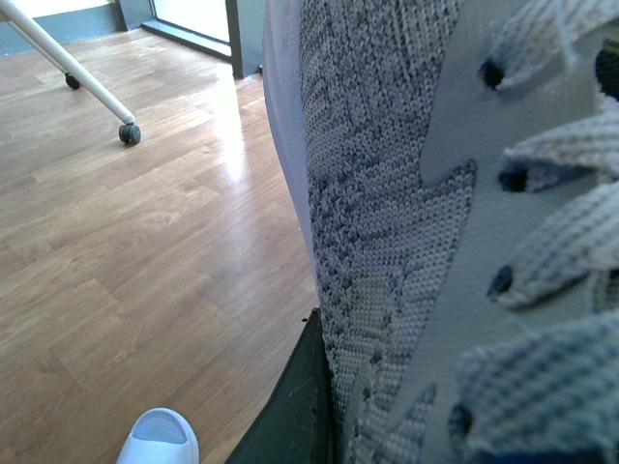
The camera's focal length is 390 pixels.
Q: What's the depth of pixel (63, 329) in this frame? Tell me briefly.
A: Pixel (63, 329) sits 640 millimetres from the camera.
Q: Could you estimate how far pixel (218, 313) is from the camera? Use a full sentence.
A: In this image, the depth of pixel (218, 313) is roughly 665 millimetres.
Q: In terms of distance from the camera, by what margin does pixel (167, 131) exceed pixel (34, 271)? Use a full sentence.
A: From the viewpoint, pixel (167, 131) is farther than pixel (34, 271) by approximately 401 millimetres.
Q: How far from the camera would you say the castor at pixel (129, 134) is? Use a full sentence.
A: The range from the camera to the castor at pixel (129, 134) is 1065 millimetres.
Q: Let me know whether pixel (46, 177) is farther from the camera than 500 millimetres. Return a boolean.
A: true
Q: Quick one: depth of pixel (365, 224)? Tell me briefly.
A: The scene depth at pixel (365, 224) is 71 millimetres.
